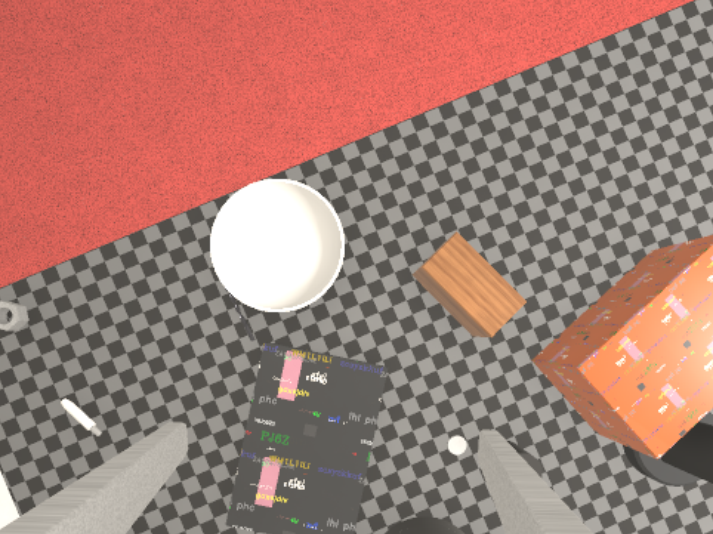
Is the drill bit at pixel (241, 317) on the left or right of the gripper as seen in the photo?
Easy: left.

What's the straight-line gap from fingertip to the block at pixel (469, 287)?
About 26.1 cm straight-line.

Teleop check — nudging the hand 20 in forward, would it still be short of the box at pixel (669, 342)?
no

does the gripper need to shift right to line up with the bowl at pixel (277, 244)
no

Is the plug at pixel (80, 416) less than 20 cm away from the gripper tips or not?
no

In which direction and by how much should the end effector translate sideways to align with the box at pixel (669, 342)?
For the box at pixel (669, 342): 25.6 cm to the right.

